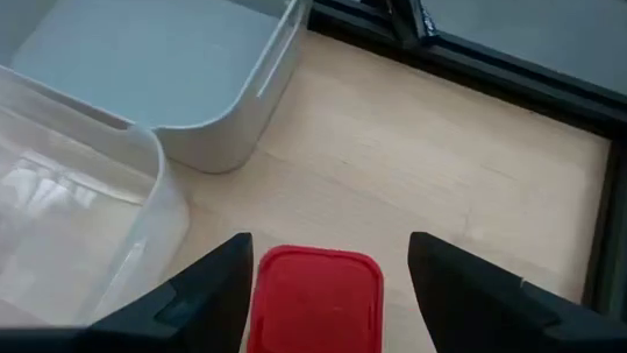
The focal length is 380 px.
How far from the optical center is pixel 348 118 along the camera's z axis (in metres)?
0.250

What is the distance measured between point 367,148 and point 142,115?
0.147 metres

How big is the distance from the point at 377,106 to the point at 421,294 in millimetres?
174

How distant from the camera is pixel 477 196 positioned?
238mm

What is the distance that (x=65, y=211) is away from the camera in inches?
8.61

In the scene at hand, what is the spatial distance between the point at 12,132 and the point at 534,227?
1.096 feet

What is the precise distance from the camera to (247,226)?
223mm

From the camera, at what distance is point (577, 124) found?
253 millimetres

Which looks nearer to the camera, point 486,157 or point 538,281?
point 538,281

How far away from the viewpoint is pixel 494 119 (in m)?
0.255

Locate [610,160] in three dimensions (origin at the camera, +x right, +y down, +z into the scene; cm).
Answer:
(18.8, -1.0, 24.7)

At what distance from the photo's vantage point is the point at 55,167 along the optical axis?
0.227m

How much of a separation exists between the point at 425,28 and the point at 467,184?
4.03 inches

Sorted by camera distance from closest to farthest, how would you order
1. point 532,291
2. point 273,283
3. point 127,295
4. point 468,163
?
1. point 532,291
2. point 273,283
3. point 127,295
4. point 468,163

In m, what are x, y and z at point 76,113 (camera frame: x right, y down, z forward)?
(-0.118, -0.031, 0.181)

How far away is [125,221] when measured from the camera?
8.65 inches

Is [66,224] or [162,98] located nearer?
[66,224]

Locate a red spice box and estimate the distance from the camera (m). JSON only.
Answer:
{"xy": [314, 313], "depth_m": 0.134}

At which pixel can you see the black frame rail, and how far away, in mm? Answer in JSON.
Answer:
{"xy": [506, 86], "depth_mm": 250}
